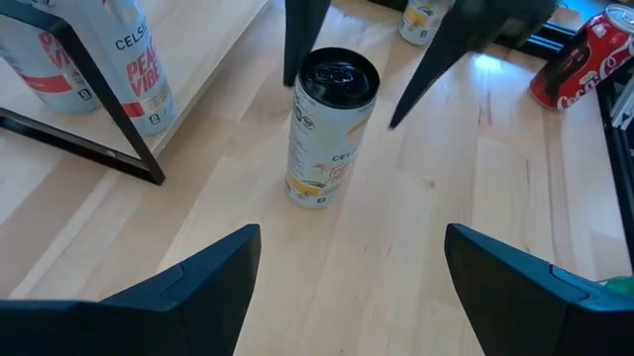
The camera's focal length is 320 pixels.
3.3 cm of clearance, enough for the slim can at pixel (332, 130)? Answer yes or no.
Answer:
No
distance from camera to the slim can at pixel (332, 130)? Use a full sentence.
Answer:
The camera is separated from the slim can at pixel (332, 130) by 21.6 cm.
